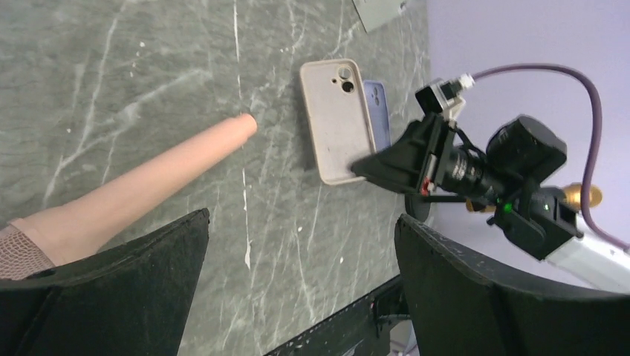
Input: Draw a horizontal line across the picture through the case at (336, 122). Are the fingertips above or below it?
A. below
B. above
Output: A.
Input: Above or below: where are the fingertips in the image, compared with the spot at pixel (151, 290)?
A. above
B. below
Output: A.
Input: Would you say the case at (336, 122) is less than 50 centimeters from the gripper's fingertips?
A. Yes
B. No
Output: A.
